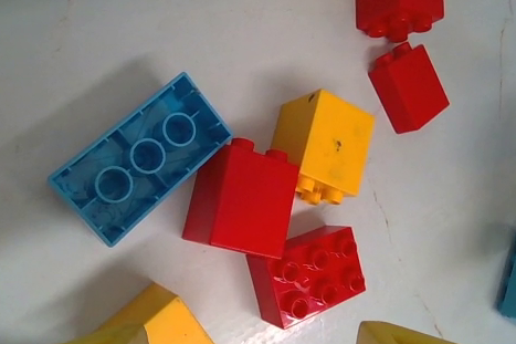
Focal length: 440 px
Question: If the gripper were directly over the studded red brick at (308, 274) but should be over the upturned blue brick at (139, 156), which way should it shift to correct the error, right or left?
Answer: left

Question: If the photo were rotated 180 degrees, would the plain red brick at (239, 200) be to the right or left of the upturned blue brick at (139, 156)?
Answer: left

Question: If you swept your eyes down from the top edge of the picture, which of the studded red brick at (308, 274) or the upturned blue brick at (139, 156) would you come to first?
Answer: the upturned blue brick

